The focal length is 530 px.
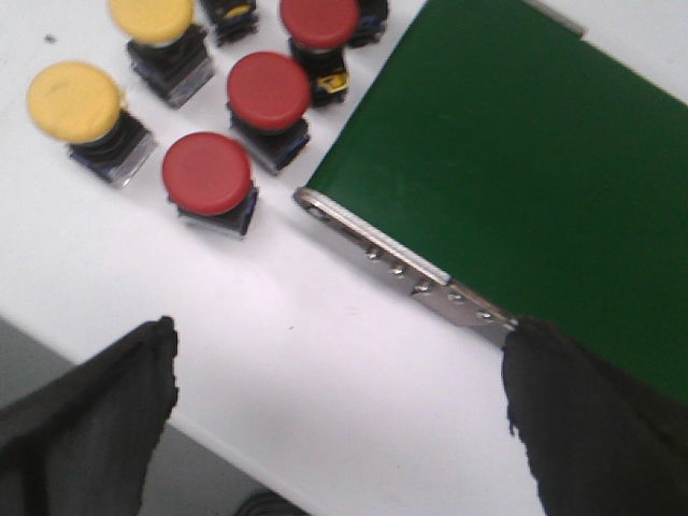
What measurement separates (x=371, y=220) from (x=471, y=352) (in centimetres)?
11.8

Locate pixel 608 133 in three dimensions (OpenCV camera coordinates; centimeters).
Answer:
(13.3, -5.1, 26.9)

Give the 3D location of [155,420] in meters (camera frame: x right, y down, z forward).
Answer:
(-0.036, 0.035, 0.100)

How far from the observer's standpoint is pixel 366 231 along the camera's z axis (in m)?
0.239

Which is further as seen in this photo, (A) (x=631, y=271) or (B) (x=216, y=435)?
(B) (x=216, y=435)

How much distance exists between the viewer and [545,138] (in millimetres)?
263

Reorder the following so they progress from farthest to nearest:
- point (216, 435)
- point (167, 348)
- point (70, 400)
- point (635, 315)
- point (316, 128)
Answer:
point (316, 128), point (216, 435), point (635, 315), point (167, 348), point (70, 400)

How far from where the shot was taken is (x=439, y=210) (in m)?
0.248

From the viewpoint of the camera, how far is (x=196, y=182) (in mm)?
230

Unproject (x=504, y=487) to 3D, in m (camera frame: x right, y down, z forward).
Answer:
(0.089, 0.141, 0.297)

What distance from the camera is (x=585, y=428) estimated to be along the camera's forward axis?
0.273ft

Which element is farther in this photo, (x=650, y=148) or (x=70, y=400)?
(x=650, y=148)

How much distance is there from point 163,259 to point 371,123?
0.453 ft

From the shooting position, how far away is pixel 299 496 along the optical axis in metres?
0.281

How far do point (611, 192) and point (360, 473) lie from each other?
0.642 ft

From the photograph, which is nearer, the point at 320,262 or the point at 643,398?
the point at 643,398

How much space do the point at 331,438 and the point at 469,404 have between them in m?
0.081

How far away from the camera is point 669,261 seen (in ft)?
0.853

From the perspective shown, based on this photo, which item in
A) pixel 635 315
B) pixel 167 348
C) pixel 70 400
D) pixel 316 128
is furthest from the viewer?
pixel 316 128

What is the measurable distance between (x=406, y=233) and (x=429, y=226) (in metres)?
0.012

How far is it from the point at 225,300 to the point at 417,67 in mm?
161

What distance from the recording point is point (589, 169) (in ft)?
0.864

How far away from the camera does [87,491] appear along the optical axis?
76mm
